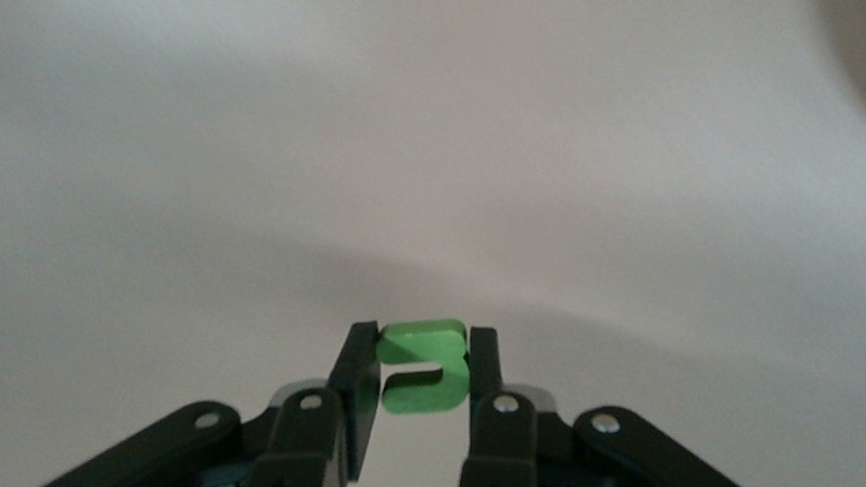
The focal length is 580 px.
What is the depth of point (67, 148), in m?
0.220
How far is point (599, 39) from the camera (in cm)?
21.0
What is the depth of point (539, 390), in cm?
21.7
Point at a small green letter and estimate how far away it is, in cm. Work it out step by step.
Location: (432, 341)
Edge pixels: (419, 321), (426, 410)
Size in pixels = √((426 - 419)² + (410 - 321)²) = 89 px
True size ≈ 2.2 cm
Depth = focal length · true size / size in pixels = 580 · 2.2 / 89 = 14.3 cm
